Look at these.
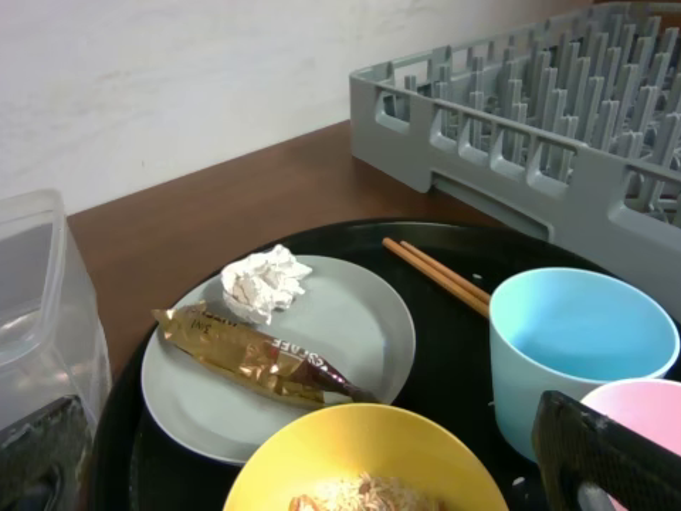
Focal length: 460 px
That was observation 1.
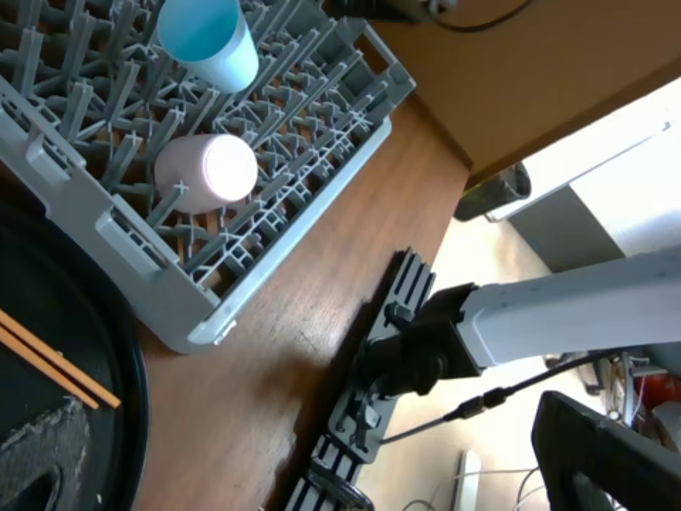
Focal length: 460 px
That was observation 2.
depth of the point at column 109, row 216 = 35.0 cm.
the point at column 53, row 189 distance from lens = 34.4 cm.
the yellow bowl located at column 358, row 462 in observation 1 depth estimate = 23.9 cm.
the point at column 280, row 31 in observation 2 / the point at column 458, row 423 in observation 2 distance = 177.9 cm.
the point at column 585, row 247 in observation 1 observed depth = 36.0 cm.
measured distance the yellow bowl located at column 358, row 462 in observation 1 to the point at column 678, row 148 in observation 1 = 49.7 cm.
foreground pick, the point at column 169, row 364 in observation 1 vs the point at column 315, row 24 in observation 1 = The point at column 169, row 364 in observation 1.
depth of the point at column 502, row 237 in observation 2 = 280.4 cm.
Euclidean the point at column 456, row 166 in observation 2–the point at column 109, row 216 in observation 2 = 67.5 cm.
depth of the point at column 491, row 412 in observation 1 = 28.1 cm.
